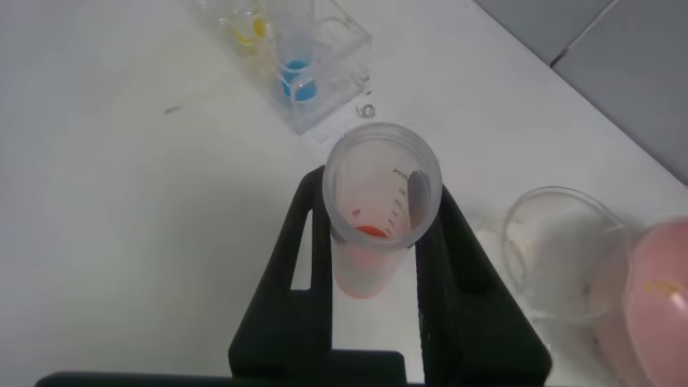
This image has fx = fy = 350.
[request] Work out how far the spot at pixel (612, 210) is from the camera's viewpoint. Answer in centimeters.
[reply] approximately 32.6cm
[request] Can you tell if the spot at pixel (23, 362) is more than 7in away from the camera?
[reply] yes
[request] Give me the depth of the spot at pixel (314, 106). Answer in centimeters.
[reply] approximately 33.0cm
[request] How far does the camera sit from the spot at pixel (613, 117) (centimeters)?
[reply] approximately 35.3cm
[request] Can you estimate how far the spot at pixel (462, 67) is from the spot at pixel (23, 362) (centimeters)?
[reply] approximately 46.5cm
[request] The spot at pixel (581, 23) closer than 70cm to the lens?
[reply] yes
